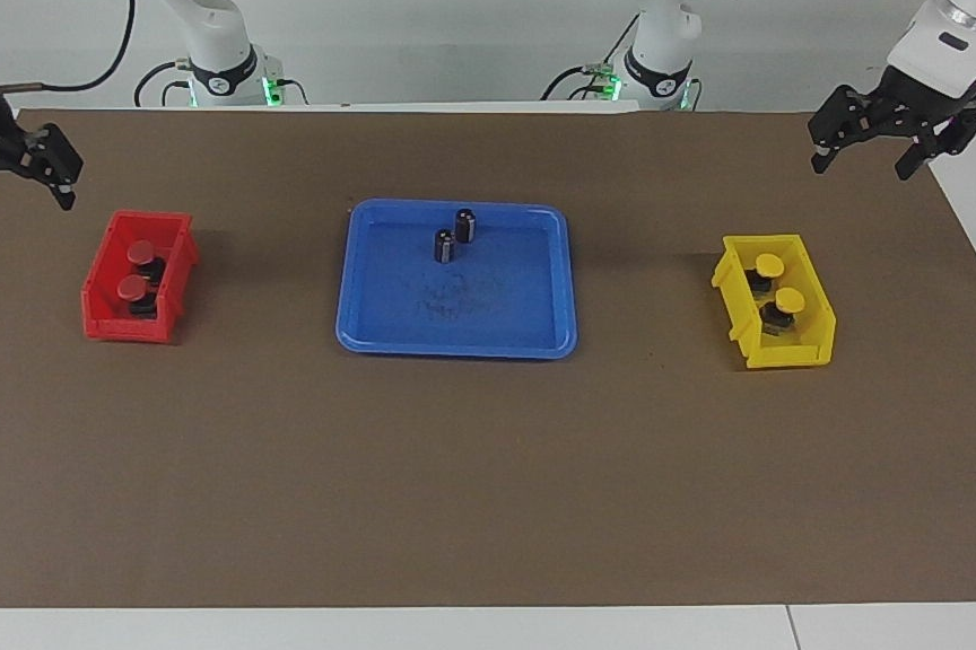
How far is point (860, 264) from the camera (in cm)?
107.1
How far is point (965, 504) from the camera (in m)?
0.862
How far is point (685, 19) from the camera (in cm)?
121.0
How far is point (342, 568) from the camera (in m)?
0.806
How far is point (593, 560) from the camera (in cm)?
81.3
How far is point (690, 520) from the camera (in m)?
0.843
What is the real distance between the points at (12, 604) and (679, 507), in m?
0.781
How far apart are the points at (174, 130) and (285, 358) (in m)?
0.498
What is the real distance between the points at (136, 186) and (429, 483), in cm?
67.9
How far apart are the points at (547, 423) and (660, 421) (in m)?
0.151
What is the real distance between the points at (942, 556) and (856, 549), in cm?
10.3
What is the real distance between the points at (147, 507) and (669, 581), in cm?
62.5
